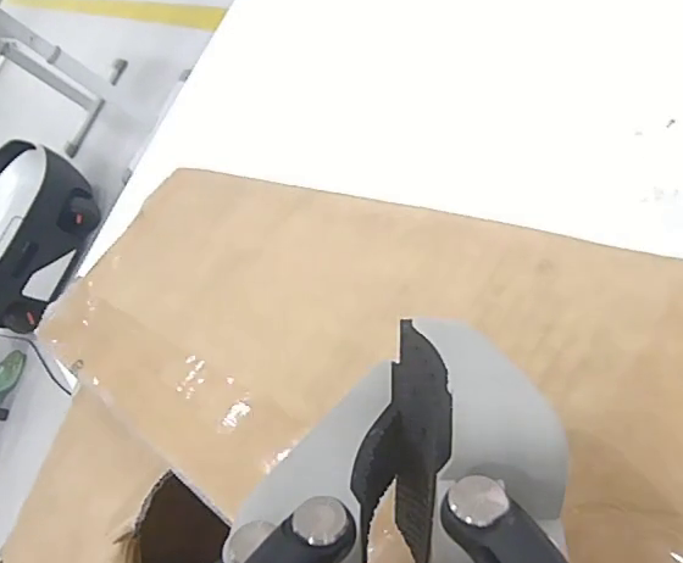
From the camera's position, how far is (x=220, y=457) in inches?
7.39

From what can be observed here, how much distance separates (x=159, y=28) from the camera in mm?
2634

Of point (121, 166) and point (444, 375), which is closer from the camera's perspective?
point (444, 375)

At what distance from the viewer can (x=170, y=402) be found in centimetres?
22.1

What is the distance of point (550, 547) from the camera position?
7.4cm

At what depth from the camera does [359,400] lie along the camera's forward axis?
0.372ft

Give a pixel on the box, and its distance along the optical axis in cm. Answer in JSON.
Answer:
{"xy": [500, 319], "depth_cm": 15.7}

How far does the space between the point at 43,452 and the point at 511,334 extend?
2.159 meters

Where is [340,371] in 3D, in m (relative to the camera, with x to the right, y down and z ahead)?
(-0.002, 0.028, 0.183)

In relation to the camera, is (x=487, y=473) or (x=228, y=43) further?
(x=228, y=43)

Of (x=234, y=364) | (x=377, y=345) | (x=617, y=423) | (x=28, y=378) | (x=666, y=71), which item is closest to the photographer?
(x=617, y=423)

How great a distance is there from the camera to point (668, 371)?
0.122 meters

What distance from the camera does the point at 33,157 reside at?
215.7 centimetres

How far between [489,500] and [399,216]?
13.3cm

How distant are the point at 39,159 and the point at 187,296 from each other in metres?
2.155

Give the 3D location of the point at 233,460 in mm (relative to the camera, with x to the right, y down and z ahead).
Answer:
(-36, 56, 184)

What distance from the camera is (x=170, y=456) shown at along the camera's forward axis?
201 millimetres

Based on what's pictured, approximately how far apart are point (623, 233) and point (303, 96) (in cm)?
37.1
